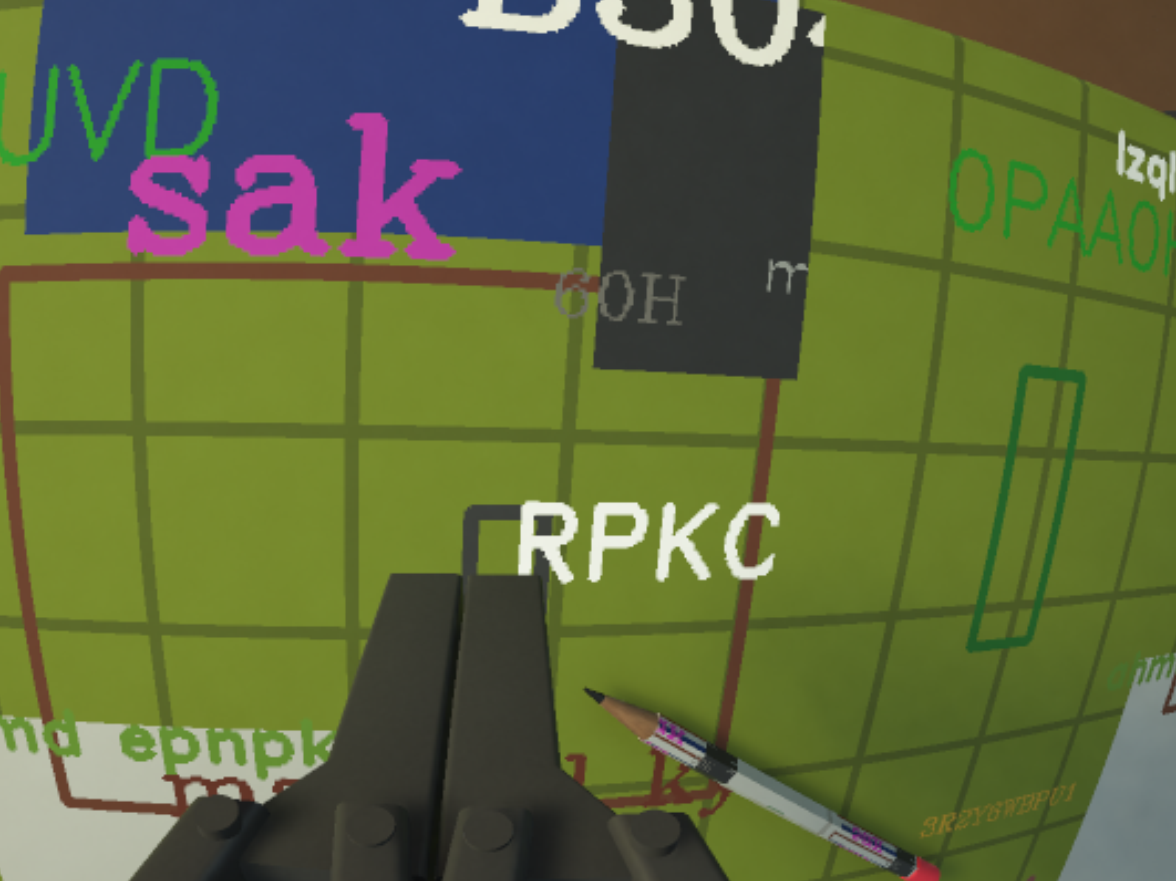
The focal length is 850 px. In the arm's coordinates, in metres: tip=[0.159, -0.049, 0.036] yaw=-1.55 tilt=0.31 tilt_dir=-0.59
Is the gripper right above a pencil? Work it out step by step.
Pencil: at (765, 791)
Going straight down, the gripper lands at: (442, 502)
Error right in the picture ≈ 0.072 m
Error up in the picture ≈ -0.073 m
Picture right, in the arm's axes = (cos(yaw), sin(yaw)) = (cos(-1.55), sin(-1.55)) = (0.021, -1.000)
Picture up, in the arm's axes = (-sin(yaw), cos(yaw)) = (1.000, 0.021)
Move = error right × picture right + error up × picture up = 0.072 × (0.021, -1.000) + (-0.073) × (1.000, 0.021) = (-0.071, -0.074) m
New position = tip + move = (0.159, -0.049) + (-0.071, -0.074) = (0.088, -0.123) m
Length of the move = √((-0.071)² + (-0.074)²) = 0.103 m
Lined up (within 0.02 m)? 0.103 ≥ 0.02, so no
